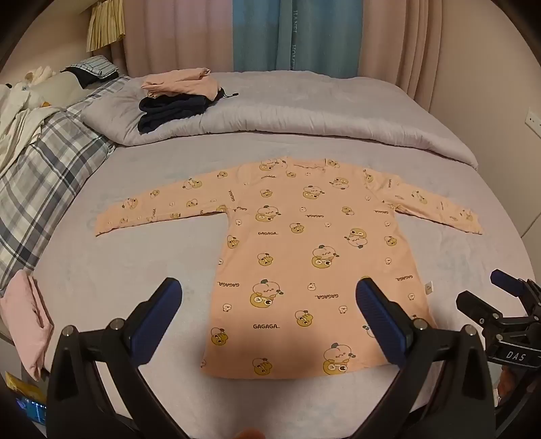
Q: What's the range from the camera to the point at (216,195)? Reply in plain English.
A: 0.354m or so.
Q: Need depth of the point at (383,344) from the camera. Reply in plain English.
A: The depth is 0.073m.
Q: Please report the distance between the lens and the point at (365,197). Reply in plain English.
A: It's roughly 0.356m from the lens.
Q: Estimate the distance between the camera and the point at (354,376). Reply in plain English.
A: Close to 0.165m.
Q: what depth is the point at (289,68) at
Reply in plain English.
A: I'd estimate 0.869m.
Q: Distance of the point at (105,171) from the lens? Reply in plain English.
A: 0.418m or so.
Q: Length of the straight line joining the point at (216,195) and the point at (289,68)? Reply in plain English.
A: Roughly 0.939m in a straight line.
Q: Calculate the distance from the point at (365,197) to the point at (134,70). Reply in plain English.
A: Somewhere around 1.322m.
